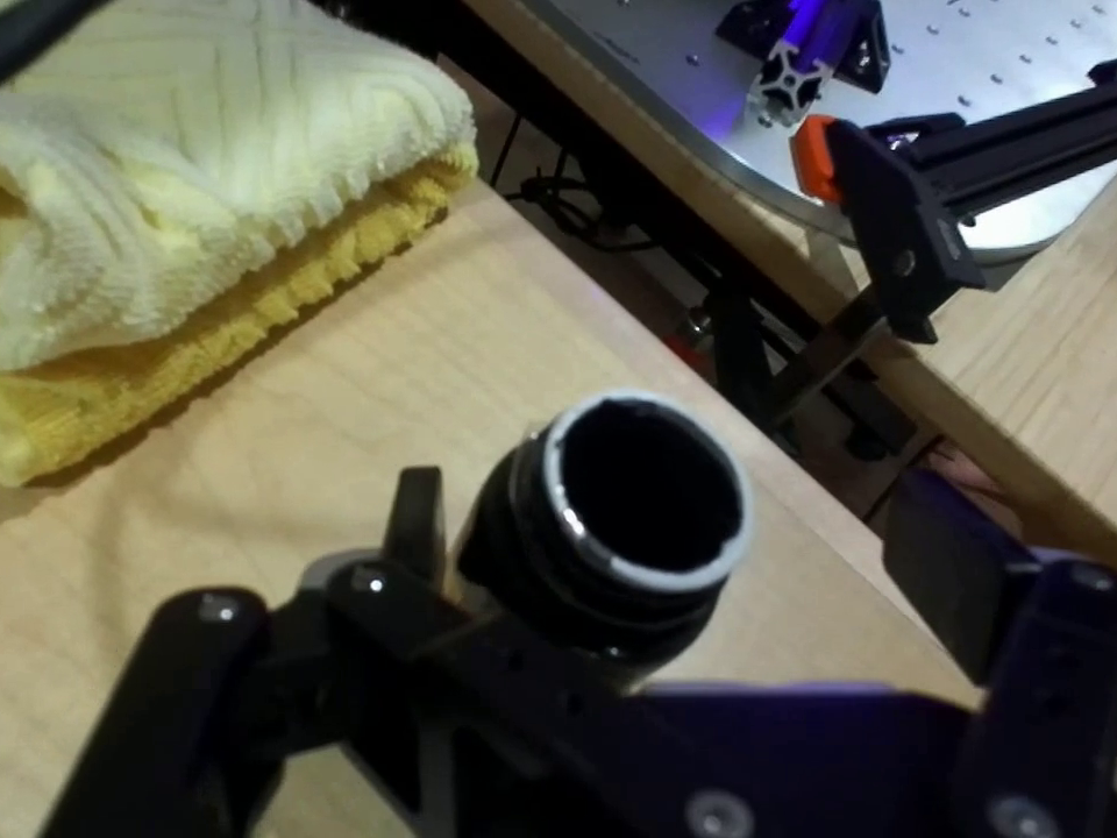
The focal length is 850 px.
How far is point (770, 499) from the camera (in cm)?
25.1
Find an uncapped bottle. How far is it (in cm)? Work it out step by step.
Location: (584, 576)
Edge pixels: (513, 450), (718, 598)
Span in pixels = √((718 − 513)² + (598 − 450)²) = 253 px
Real span ≈ 4.1 cm
Depth = focal length × real span / span in pixels = 850 × 4.1 / 253 = 13.8 cm
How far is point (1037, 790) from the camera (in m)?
0.07
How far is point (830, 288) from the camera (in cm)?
31.7
